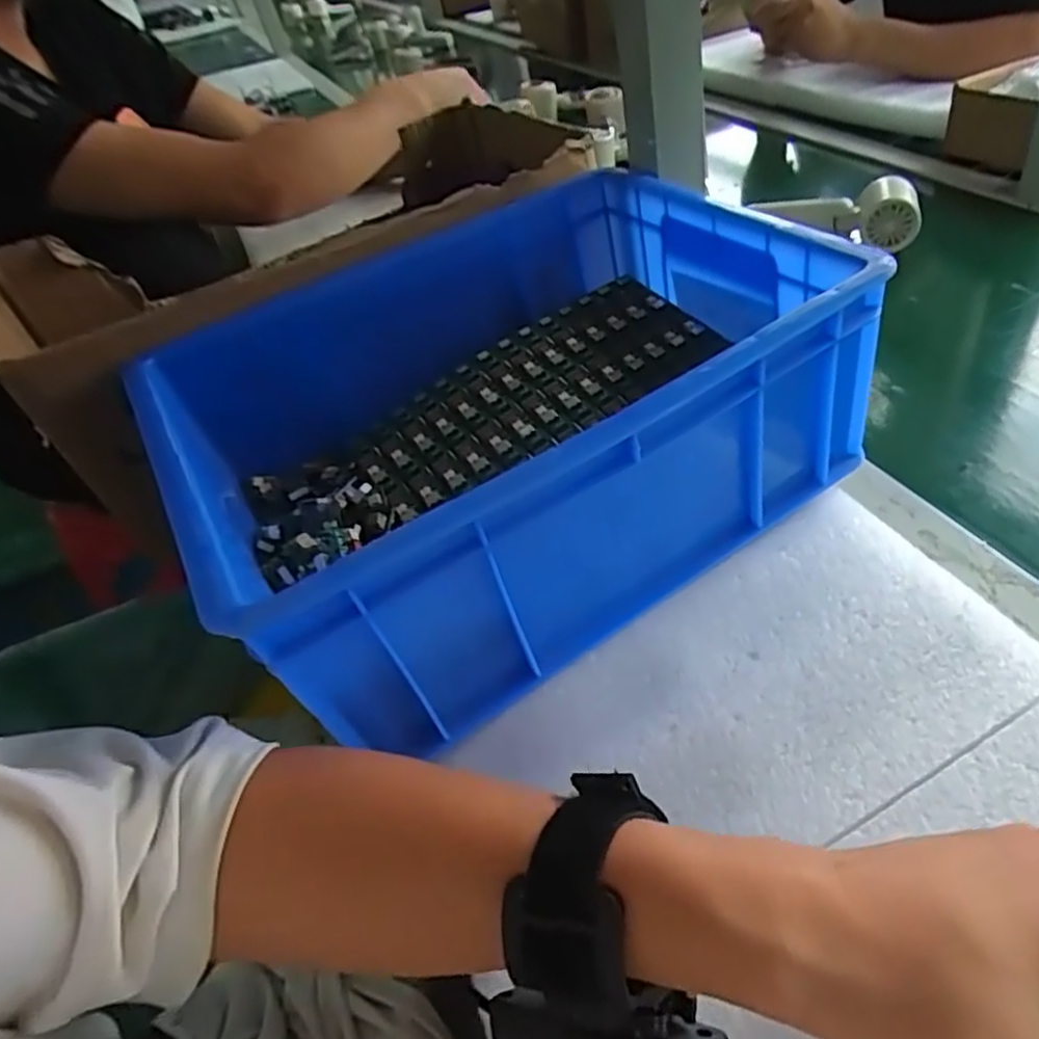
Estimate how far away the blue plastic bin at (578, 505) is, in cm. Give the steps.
Edges: (187, 576), (895, 269)
Physical span: about 44.3 cm
Span in the image = sqrt((895 - 187)^2 + (576 - 269)^2) = 772 px
Focal length: about 700 px
Depth = focal length * physical span / span in the image = 700 * 44.3 / 772 = 40.2 cm
